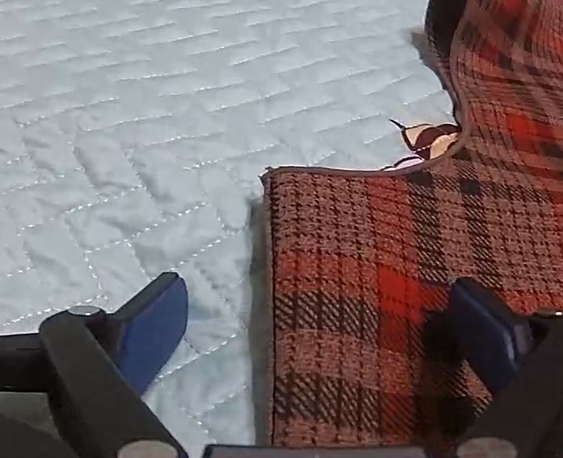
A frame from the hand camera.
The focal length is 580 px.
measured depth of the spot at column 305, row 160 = 20.3 cm
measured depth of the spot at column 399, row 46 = 29.7 cm
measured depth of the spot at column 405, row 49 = 29.6 cm
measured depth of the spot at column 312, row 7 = 31.5 cm
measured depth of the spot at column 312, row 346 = 13.7 cm
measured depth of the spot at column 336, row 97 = 24.0 cm
